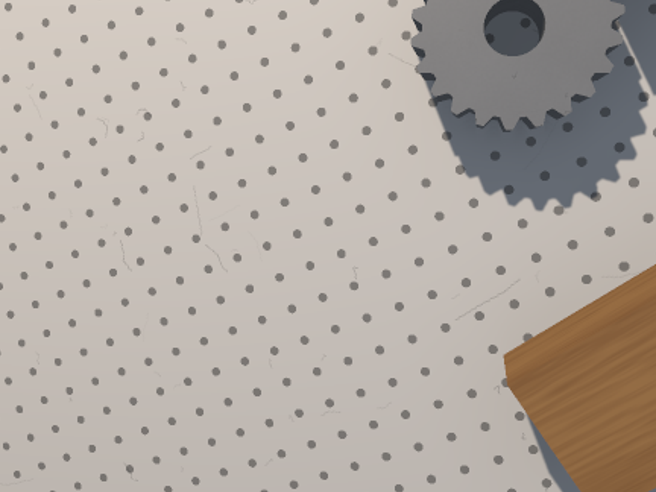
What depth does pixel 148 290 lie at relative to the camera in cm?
27.1

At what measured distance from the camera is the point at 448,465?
0.257 metres

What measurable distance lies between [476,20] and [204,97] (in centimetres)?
9.6

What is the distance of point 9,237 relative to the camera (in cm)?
27.9

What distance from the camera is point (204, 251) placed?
0.869 feet

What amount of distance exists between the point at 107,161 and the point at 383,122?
0.100 m

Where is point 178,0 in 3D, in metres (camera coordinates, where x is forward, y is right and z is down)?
(0.256, -0.051, -0.084)

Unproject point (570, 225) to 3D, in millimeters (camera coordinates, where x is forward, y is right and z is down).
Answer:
(241, 75, -7)

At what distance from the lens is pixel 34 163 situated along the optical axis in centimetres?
27.4

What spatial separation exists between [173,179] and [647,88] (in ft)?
0.509

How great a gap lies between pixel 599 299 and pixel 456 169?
2.33 inches

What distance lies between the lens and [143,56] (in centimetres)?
26.1

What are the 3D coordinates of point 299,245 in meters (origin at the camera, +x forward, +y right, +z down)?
(0.258, -0.010, 0.000)

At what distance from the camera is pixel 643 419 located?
21.1 cm

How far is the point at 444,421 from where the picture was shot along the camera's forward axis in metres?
0.256

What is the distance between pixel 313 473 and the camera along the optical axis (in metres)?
0.267
